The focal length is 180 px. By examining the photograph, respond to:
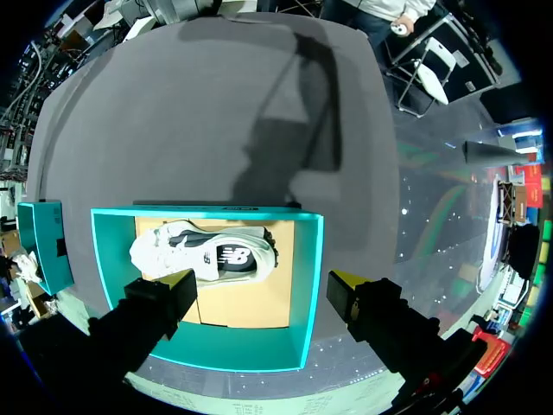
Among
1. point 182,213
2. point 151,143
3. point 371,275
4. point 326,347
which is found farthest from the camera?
point 326,347

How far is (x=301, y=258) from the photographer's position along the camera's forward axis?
0.30 meters

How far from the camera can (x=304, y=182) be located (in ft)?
1.19

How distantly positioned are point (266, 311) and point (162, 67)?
67.6 cm

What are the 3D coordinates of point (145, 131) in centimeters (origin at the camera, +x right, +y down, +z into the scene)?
(-29.1, -17.5, 33.0)

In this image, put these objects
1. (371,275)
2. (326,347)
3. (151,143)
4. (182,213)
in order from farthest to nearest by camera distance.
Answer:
(326,347) → (371,275) → (151,143) → (182,213)

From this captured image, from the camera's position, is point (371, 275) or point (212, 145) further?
point (371, 275)

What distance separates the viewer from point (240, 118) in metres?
0.35

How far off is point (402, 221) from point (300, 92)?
1323mm

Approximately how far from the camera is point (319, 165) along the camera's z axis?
365 mm

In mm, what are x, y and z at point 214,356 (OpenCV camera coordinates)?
(-109, 295, 257)

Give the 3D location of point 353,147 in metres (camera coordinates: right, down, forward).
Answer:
(0.190, -0.134, 0.369)

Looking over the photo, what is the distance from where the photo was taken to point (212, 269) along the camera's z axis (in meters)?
0.26

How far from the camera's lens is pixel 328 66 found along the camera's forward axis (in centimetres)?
35.4

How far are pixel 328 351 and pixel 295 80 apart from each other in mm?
1639

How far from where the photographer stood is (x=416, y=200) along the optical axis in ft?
3.87

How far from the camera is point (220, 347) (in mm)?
288

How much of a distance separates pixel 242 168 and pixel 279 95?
18.5 cm

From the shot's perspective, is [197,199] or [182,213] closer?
[182,213]

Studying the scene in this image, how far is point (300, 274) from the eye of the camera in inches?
11.93

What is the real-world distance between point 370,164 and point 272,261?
31.2 cm

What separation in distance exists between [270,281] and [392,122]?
50.9 centimetres
